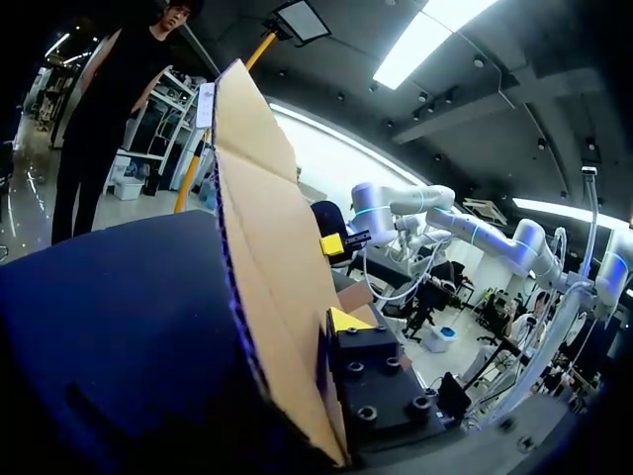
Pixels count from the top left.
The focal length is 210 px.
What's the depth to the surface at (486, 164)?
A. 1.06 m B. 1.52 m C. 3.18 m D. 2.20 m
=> C
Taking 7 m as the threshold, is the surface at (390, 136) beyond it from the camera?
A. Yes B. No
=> B
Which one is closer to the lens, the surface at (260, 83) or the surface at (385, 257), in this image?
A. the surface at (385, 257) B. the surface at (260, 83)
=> A
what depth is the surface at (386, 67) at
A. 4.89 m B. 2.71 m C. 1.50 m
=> C
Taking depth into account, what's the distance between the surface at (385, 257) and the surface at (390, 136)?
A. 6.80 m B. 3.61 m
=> B
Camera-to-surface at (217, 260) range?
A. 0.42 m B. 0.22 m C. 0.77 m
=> A
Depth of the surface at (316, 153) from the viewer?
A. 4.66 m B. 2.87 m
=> A
